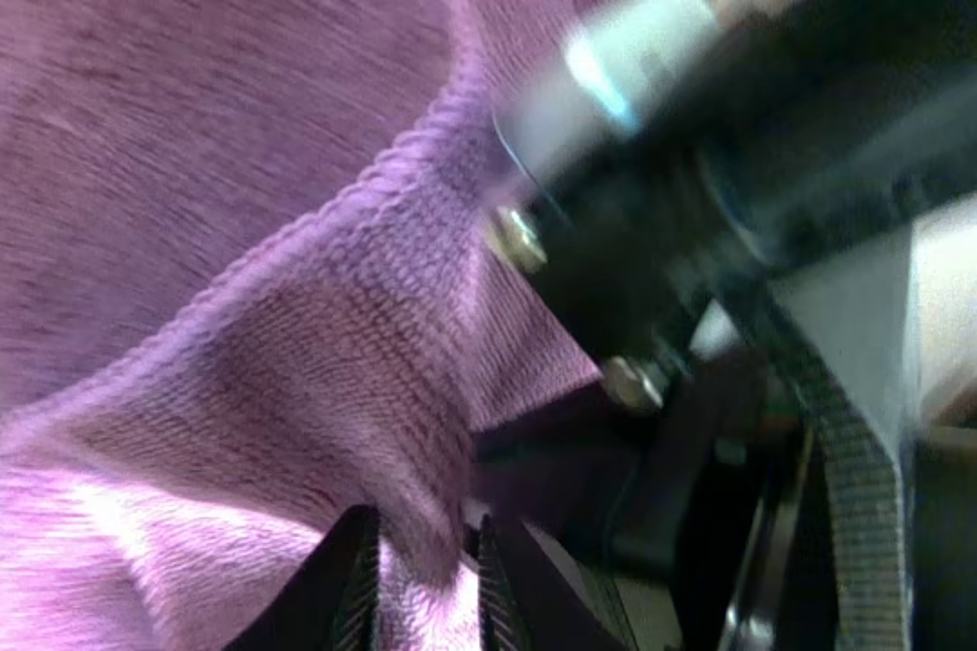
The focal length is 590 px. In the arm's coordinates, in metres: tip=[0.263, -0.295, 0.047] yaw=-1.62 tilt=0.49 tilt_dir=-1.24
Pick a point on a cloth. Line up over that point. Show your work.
Cloth: pixel (265, 335)
Spot straight below the gripper: (331, 425)
Gap right in the picture ~ -0.012 m
Gap up in the picture ~ 0.022 m
Picture right, in the arm's axes = (cos(yaw), sin(yaw)) = (cos(-1.62), sin(-1.62)) = (-0.049, -0.999)
Picture up, in the arm's axes = (-sin(yaw), cos(yaw)) = (0.999, -0.049)
Move = gap right * picture right + gap up * picture up = -0.012 * (-0.049, -0.999) + 0.022 * (0.999, -0.049) = (0.023, 0.011) m
New position = tip + move = (0.263, -0.295) + (0.023, 0.011) = (0.286, -0.284) m
Distance to move = sqrt(0.023**2 + 0.011**2) = 0.025 m
Already lined up (within 0.02 m)? 0.025 >= 0.02, so no
